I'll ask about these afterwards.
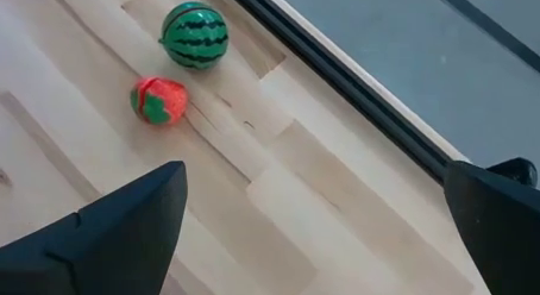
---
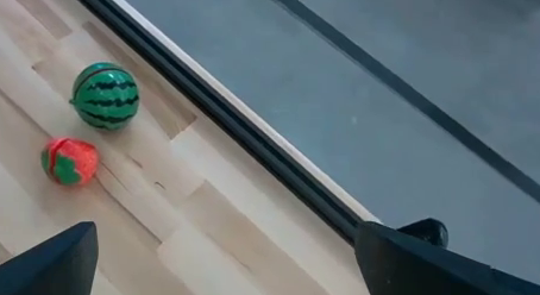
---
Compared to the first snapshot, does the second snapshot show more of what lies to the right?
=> Yes.
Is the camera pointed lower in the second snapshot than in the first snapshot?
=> No.
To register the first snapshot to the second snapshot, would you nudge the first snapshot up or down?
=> Down.
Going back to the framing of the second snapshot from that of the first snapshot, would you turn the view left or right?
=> Right.
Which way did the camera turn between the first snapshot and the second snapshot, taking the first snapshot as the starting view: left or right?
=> Right.
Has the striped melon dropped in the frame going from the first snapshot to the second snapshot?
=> Yes.
